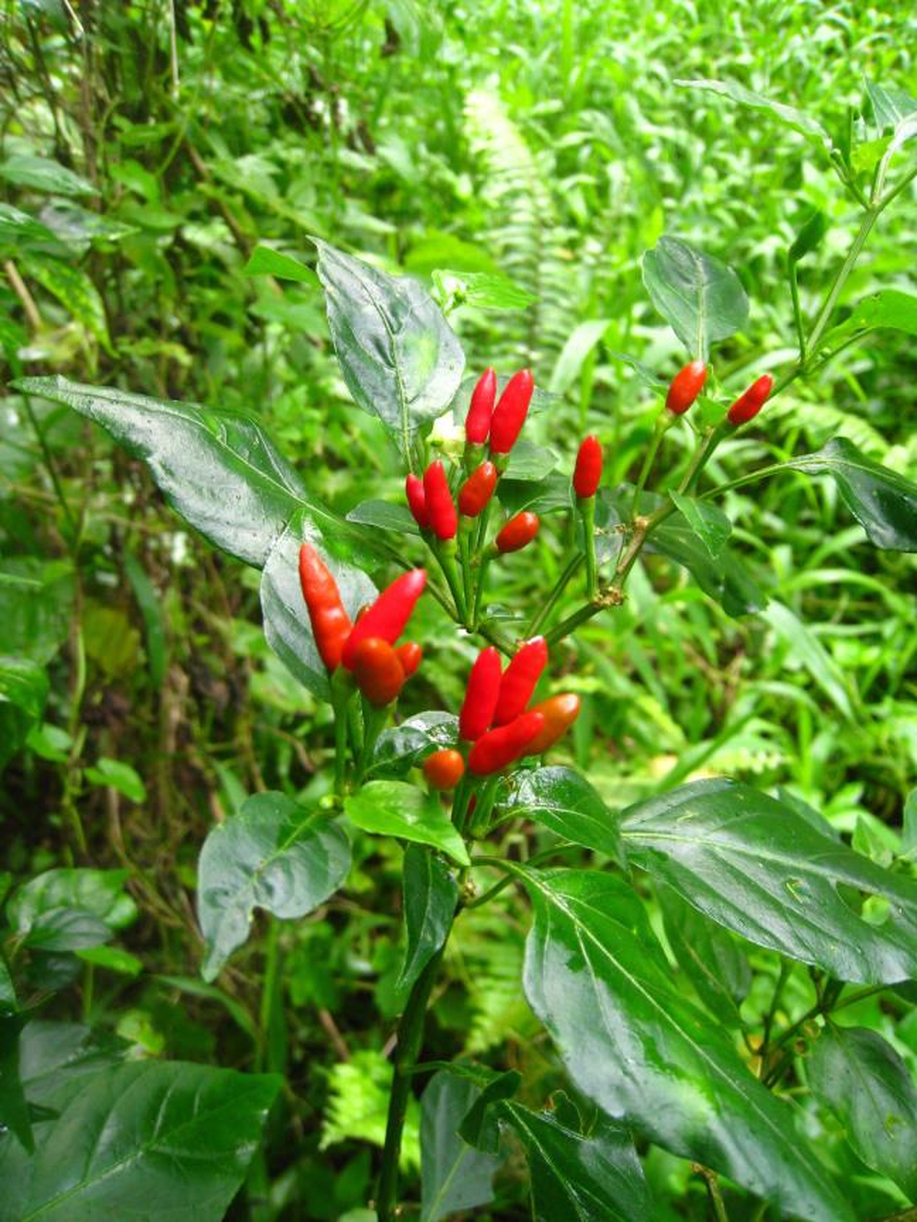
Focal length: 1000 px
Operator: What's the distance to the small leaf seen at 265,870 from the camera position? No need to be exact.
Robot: 17 cm
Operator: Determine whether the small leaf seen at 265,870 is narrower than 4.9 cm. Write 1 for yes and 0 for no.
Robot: 1
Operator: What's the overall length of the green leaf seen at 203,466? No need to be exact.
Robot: 8 cm
